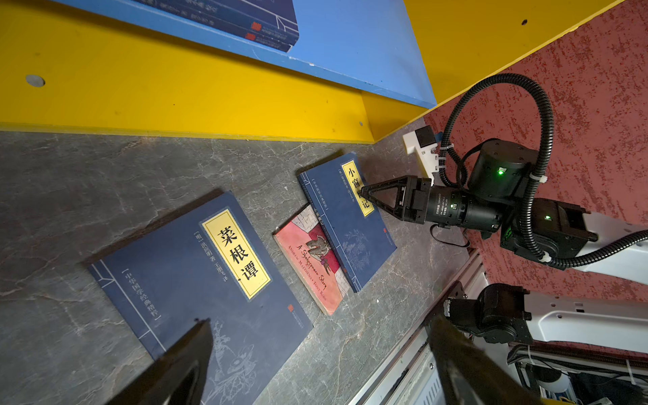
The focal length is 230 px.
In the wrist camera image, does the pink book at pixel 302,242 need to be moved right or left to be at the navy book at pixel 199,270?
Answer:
left
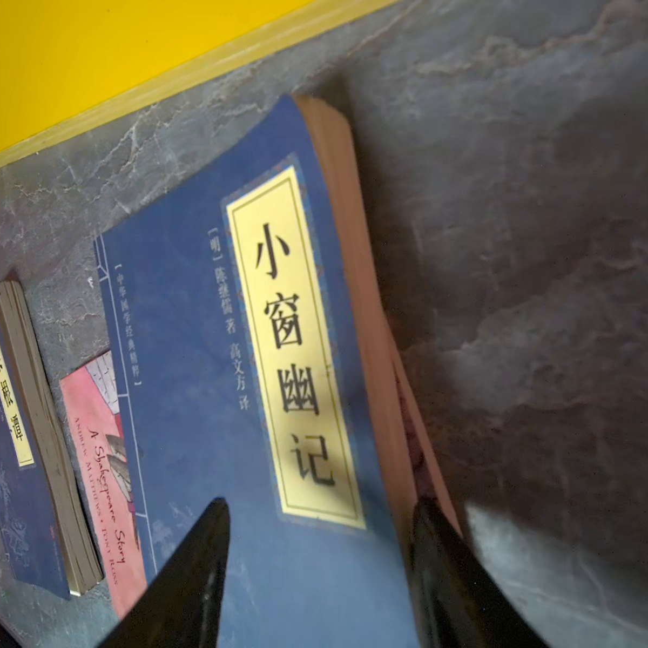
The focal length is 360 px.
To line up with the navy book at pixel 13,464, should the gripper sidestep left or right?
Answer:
left
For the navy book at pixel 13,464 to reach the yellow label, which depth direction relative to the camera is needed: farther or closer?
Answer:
closer
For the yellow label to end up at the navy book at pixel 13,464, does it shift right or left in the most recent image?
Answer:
left
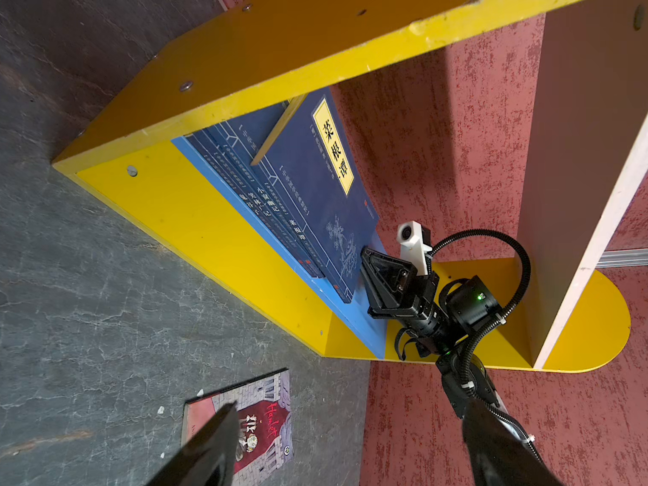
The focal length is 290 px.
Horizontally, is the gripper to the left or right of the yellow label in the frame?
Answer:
right
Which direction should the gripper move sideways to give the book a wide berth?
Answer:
right
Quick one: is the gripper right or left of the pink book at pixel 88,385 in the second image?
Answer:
right
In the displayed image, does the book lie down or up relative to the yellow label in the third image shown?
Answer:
down
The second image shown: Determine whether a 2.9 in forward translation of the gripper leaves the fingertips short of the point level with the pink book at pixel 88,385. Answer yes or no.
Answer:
yes
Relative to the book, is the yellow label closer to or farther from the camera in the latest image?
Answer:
closer
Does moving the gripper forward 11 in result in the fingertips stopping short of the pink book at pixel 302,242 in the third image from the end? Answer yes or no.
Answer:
no
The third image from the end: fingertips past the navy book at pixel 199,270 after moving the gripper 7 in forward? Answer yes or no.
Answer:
yes
